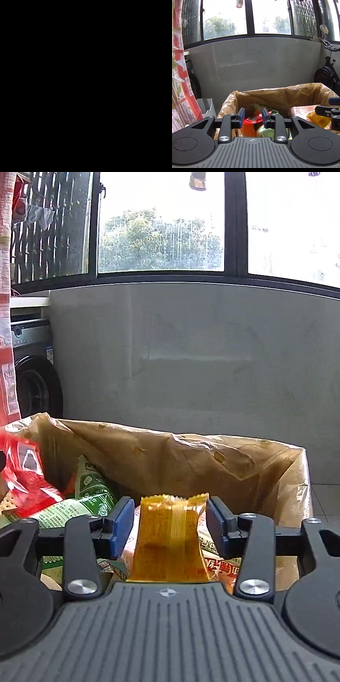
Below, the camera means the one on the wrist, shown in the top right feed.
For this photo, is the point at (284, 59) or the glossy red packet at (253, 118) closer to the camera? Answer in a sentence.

Looking at the point at (284, 59) and the glossy red packet at (253, 118), the camera sits closer to the glossy red packet at (253, 118).

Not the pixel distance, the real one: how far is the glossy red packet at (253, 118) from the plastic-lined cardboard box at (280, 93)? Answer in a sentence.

The glossy red packet at (253, 118) and the plastic-lined cardboard box at (280, 93) sit about 0.11 metres from each other.

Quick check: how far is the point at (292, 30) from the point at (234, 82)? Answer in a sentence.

The distance of the point at (292, 30) from the point at (234, 82) is about 1.33 metres.

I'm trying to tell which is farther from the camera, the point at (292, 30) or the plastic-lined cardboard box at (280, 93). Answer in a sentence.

Depth comparison of the point at (292, 30) and the plastic-lined cardboard box at (280, 93): the farther is the point at (292, 30).

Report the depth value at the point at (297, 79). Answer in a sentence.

The distance between the lens and the point at (297, 79) is 1.63 metres.

